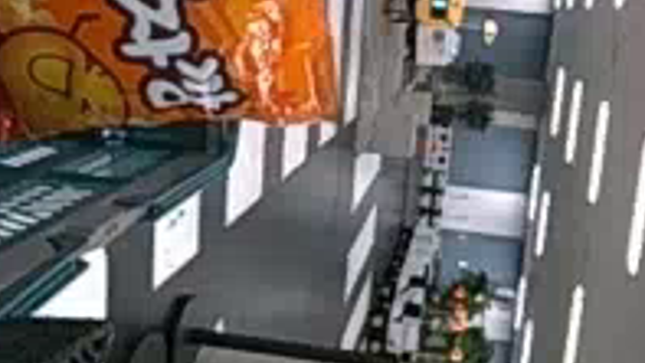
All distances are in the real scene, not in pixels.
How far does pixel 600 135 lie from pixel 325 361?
20.978ft

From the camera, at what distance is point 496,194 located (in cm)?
1269.3

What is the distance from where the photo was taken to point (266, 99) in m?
0.420

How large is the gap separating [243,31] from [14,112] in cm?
15.8

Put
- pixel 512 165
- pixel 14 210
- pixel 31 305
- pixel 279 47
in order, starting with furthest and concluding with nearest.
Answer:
pixel 512 165
pixel 279 47
pixel 14 210
pixel 31 305

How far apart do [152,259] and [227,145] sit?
2.205m

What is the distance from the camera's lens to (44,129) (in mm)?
432

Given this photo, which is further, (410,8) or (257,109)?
(410,8)

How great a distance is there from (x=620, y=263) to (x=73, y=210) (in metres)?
7.131

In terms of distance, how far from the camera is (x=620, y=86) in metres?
7.480

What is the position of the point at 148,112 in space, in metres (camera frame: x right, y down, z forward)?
(-0.100, -0.041, 0.420)

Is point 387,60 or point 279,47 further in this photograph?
point 387,60

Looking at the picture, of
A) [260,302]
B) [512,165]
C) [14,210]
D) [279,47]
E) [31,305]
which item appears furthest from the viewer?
[512,165]

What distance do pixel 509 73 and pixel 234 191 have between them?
977.3 centimetres

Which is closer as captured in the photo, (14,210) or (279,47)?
(14,210)

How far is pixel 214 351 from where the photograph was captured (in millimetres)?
3237

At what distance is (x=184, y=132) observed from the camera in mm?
479

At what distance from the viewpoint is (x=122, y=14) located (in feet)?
1.259

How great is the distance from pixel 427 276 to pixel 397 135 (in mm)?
4663

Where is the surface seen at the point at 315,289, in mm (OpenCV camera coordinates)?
(-38, 824, 5627)

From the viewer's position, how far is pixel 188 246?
2924 millimetres

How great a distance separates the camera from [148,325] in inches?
104.94

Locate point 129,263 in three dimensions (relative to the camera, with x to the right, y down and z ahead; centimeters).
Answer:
(-63.0, 26.3, 243.1)
